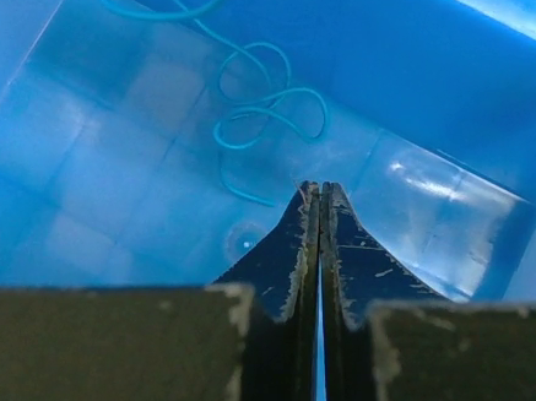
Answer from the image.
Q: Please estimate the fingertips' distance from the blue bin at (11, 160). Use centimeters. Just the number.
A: 12.7
